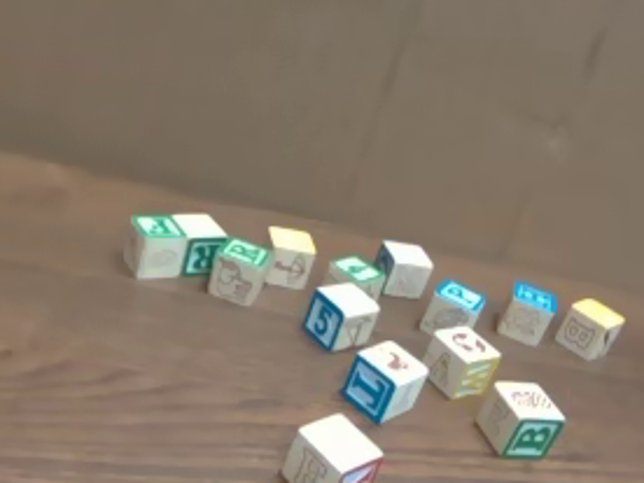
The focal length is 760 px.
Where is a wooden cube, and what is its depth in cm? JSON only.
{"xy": [341, 318], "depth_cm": 45.8}
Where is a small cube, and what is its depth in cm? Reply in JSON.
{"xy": [332, 467], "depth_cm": 33.5}
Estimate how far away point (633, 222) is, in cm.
65.4
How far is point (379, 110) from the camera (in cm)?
60.6
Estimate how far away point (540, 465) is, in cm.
42.1
